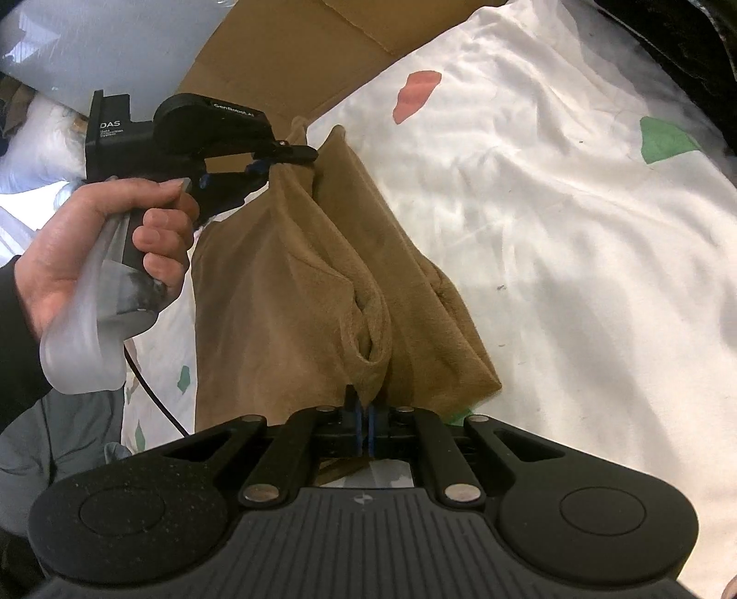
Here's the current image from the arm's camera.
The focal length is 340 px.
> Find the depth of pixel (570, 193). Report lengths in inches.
6.0 inches
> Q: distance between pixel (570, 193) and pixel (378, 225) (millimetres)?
111 millimetres
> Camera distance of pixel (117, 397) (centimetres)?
63.3 centimetres
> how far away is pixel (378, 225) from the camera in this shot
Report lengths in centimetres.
19.5 centimetres
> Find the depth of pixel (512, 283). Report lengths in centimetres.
16.6 centimetres
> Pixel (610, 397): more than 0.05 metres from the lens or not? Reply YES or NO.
YES
